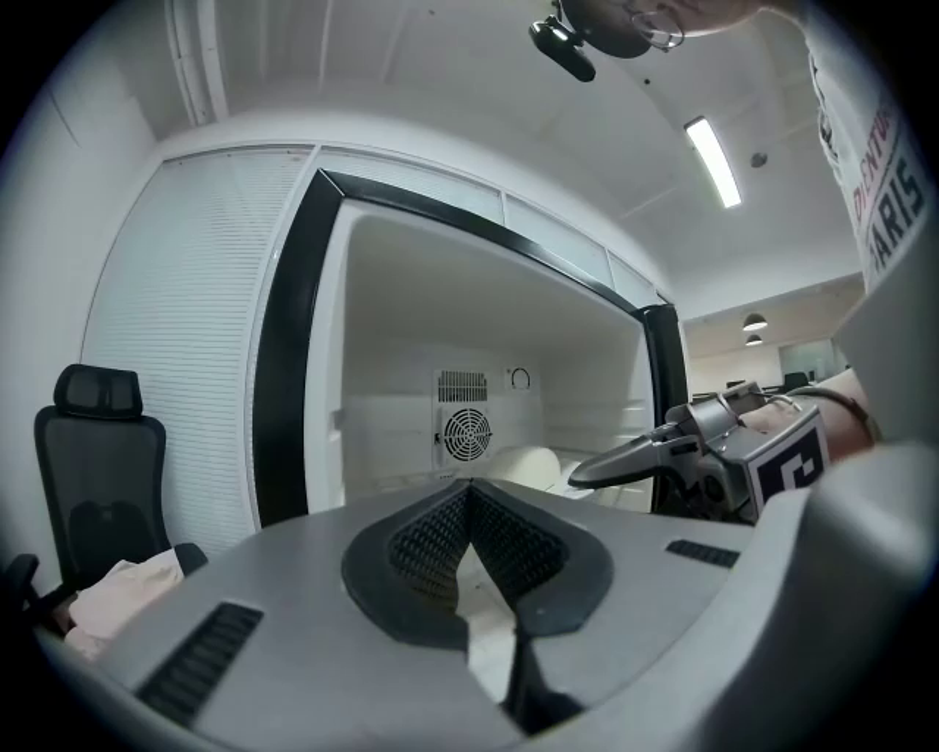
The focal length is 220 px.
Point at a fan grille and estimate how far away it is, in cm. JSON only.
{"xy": [465, 431], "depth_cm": 32.5}
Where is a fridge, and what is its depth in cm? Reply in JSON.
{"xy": [295, 367], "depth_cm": 7.4}
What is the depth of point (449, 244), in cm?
12.6
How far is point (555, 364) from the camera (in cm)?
39.7
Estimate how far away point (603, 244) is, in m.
1.601
